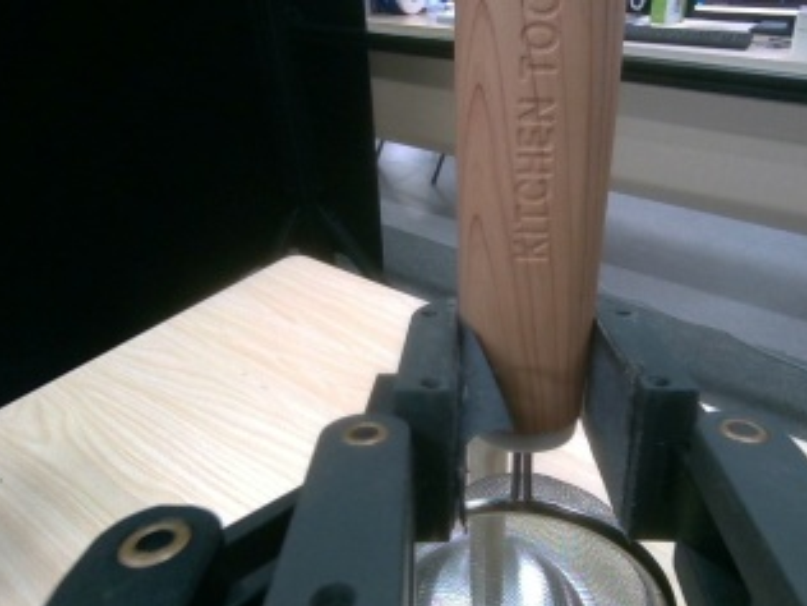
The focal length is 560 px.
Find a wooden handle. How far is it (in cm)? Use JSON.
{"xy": [535, 44], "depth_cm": 7.6}
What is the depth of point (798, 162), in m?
1.490
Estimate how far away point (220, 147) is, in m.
1.385
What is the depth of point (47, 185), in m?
1.091
